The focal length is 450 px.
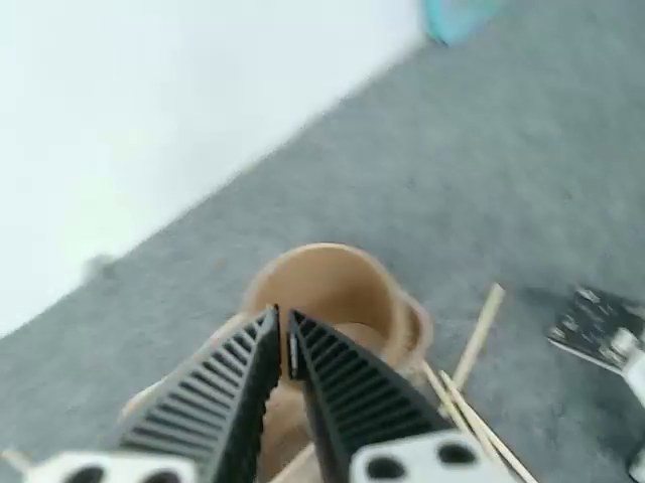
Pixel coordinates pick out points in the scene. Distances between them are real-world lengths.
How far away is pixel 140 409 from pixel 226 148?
44.2cm

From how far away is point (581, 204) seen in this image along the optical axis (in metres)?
0.405

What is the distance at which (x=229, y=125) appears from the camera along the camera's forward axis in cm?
48.5

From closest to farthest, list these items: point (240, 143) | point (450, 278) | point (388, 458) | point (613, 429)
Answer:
point (388, 458) → point (613, 429) → point (450, 278) → point (240, 143)

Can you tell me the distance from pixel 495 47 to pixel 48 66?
464 millimetres

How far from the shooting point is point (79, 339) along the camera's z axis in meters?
0.428

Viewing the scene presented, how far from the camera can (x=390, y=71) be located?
1.807ft

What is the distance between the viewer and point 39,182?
400mm

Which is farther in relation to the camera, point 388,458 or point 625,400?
point 625,400

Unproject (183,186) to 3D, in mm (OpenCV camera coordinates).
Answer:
(-149, -62, 495)

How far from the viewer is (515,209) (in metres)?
0.415

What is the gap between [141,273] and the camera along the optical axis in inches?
17.96

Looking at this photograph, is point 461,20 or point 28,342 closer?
point 28,342

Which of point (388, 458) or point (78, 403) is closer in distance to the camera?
point (388, 458)

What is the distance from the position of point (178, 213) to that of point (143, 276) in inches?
3.46

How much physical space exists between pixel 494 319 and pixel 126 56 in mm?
372

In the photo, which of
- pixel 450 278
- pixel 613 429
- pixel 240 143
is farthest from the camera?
pixel 240 143

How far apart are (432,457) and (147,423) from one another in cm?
5.0

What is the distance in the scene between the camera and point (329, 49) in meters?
0.508

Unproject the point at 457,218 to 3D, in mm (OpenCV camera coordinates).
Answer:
(126, -23, 420)

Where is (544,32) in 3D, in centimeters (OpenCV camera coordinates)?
(26.2, -24.8, 53.5)

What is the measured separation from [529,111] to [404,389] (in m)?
0.464

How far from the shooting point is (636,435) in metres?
0.306
